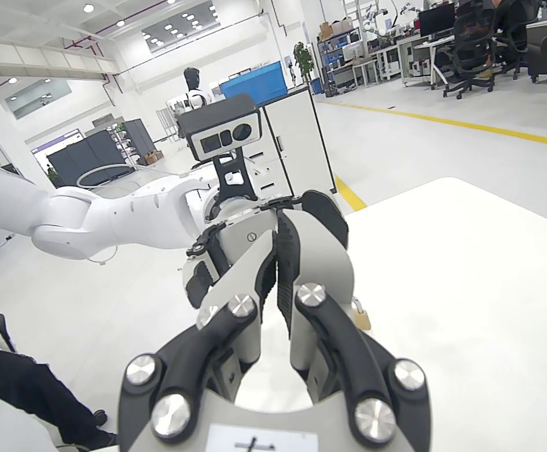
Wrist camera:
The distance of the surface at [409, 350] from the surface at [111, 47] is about 7.7 metres.
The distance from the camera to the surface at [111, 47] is 5.8 metres.
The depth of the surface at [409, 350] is 0.3 metres.
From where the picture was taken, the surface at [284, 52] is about 6.2 metres away.
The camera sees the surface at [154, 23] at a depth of 5.7 metres.
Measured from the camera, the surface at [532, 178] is 1.7 metres away.
